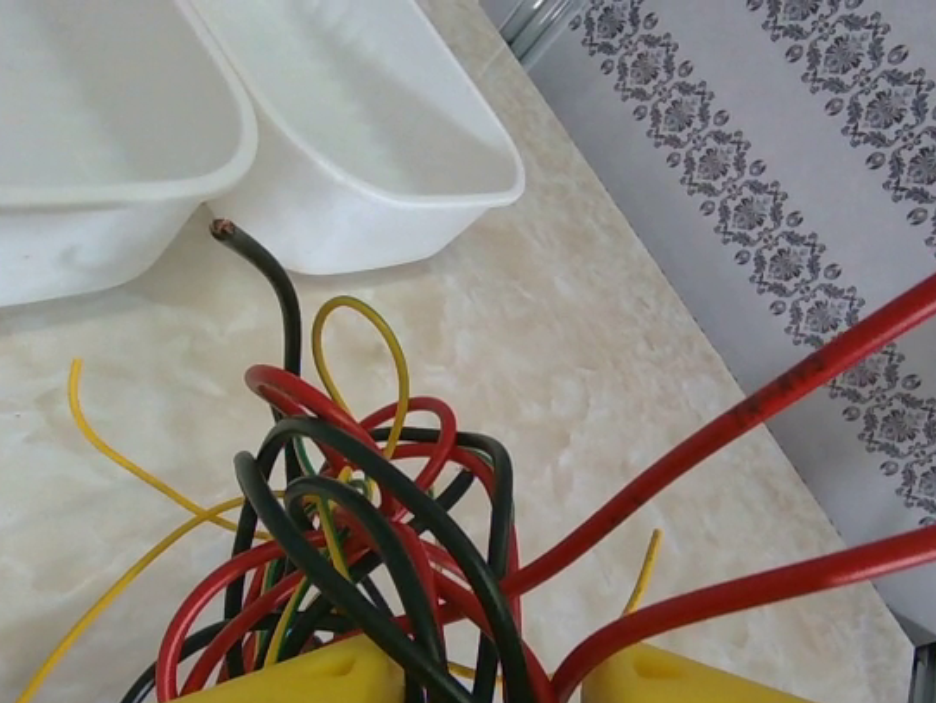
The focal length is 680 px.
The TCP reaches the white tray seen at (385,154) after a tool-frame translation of 0.060 m left, 0.039 m up and 0.337 m forward.
